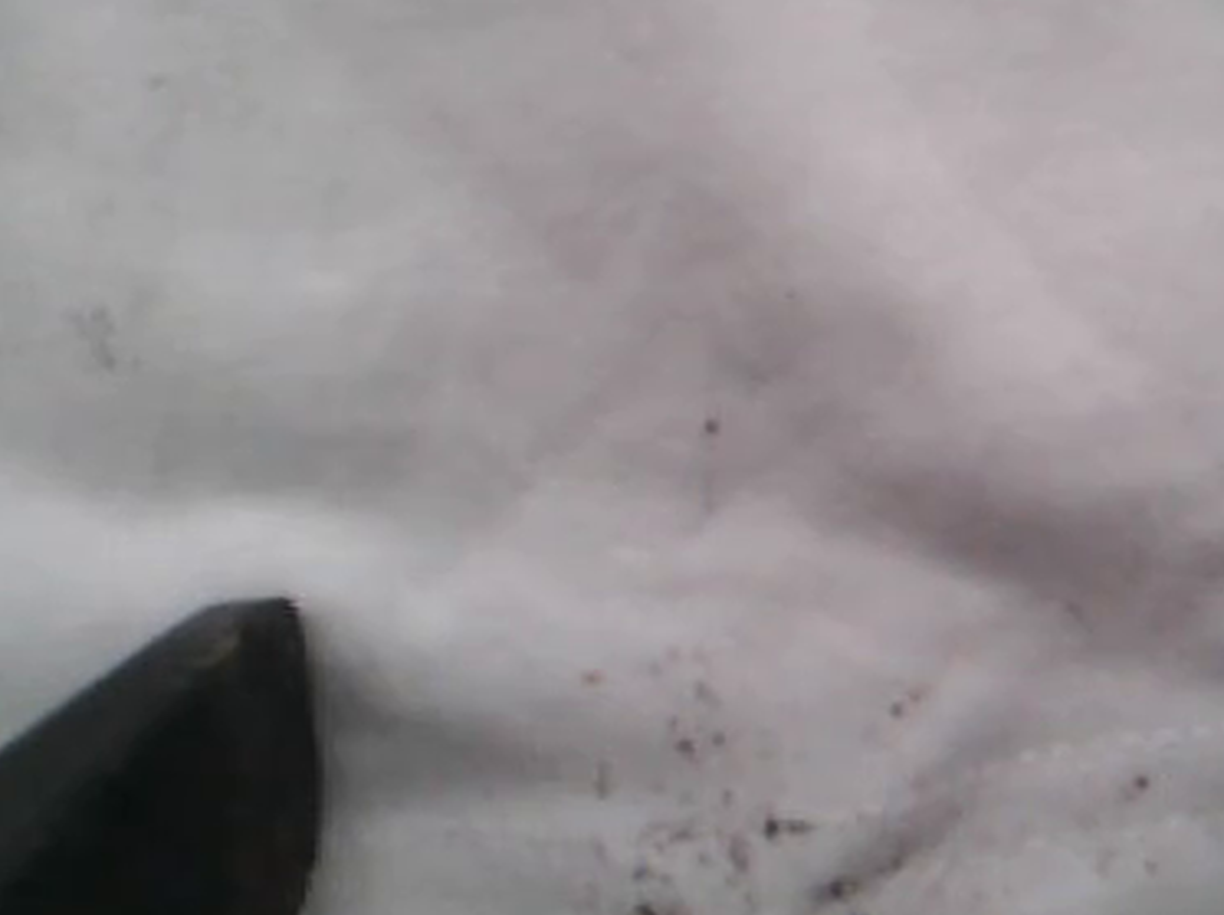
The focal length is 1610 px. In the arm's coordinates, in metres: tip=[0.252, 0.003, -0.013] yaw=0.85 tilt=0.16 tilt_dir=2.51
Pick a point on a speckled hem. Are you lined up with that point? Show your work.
Speckled hem: at (831, 795)
Spot straight below the gripper: (846, 705)
Gap right in the image: about -0.002 m
Gap up in the image: about -0.007 m
Image right, in the arm's axes = (cos(yaw), sin(yaw)) = (cos(0.85), sin(0.85)) = (0.660, 0.751)
Image up, in the arm's axes = (-sin(yaw), cos(yaw)) = (-0.751, 0.660)
Move = gap right * image right + gap up * image up = -0.002 * (0.660, 0.751) + (-0.007) * (-0.751, 0.660) = (0.004, -0.006) m
Target = tip + move = (0.252, 0.003) + (0.004, -0.006) = (0.256, -0.003) m
Length of the move = sqrt(0.004^2 + (-0.006)^2) = 0.007 m
Lined up (within 0.02 m)? 0.007 < 0.02, so yes
